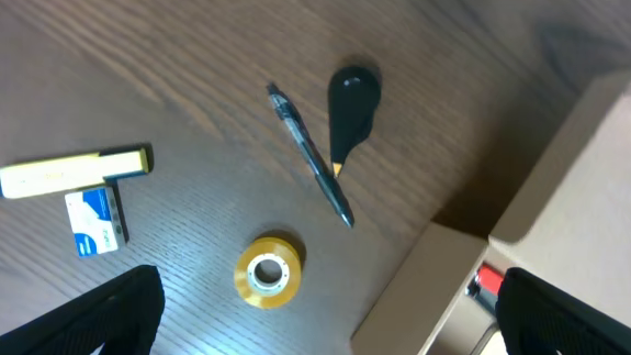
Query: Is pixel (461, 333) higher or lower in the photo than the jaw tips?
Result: Lower
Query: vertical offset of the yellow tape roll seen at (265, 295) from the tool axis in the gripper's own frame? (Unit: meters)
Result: 0.160m down
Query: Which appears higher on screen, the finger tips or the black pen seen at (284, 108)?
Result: The black pen seen at (284, 108)
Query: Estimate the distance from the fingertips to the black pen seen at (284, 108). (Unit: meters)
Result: 0.232m
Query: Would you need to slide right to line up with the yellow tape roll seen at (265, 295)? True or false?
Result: False
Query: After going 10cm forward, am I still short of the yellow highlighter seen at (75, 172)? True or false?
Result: True
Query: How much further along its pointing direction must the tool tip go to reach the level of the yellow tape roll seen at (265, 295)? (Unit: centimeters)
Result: 14.6cm
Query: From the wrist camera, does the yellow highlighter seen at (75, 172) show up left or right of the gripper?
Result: Left
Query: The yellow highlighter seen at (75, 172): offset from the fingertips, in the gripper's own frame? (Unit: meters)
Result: 0.204m to the left; 0.062m down; 0.181m forward
